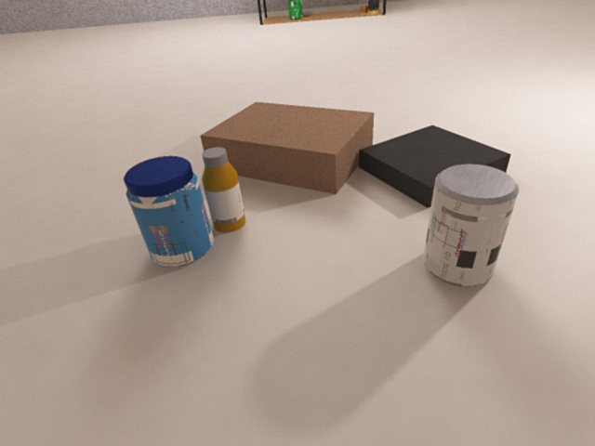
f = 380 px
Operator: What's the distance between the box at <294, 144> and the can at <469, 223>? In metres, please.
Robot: Estimated: 0.299 m.
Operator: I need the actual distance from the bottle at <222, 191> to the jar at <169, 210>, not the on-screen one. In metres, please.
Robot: Looks like 0.082 m.
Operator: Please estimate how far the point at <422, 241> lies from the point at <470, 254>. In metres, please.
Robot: Roughly 0.098 m.
